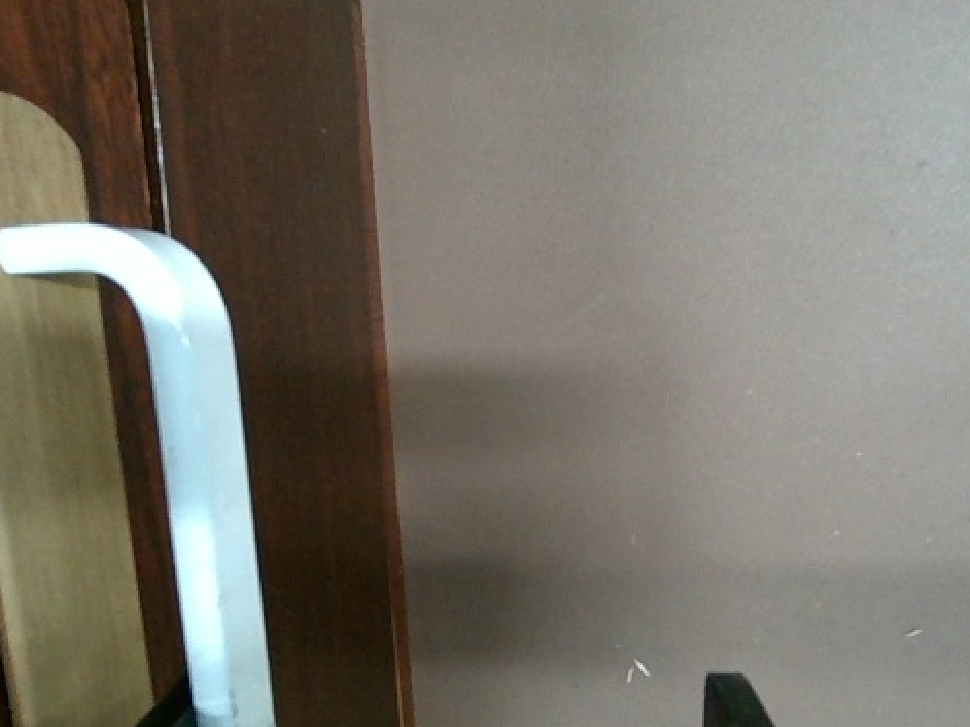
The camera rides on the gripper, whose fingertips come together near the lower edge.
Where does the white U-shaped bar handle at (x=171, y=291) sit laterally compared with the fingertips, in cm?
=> Left by 4.1cm.
